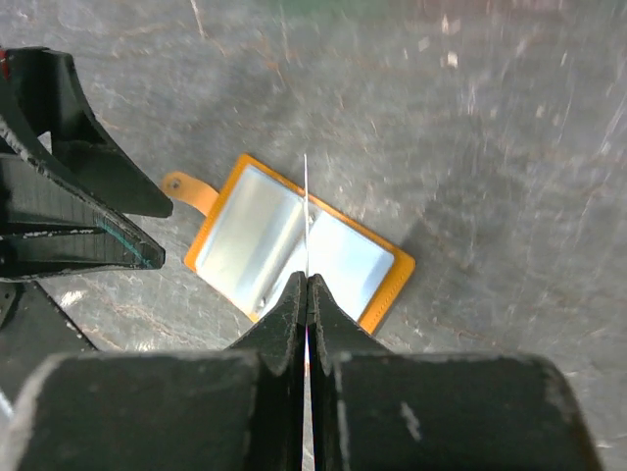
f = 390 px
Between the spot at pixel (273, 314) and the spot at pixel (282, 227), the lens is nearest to the spot at pixel (273, 314).
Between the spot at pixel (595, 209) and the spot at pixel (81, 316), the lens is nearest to the spot at pixel (595, 209).
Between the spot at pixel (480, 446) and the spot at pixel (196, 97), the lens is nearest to the spot at pixel (480, 446).
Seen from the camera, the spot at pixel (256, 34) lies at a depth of 0.311 meters.
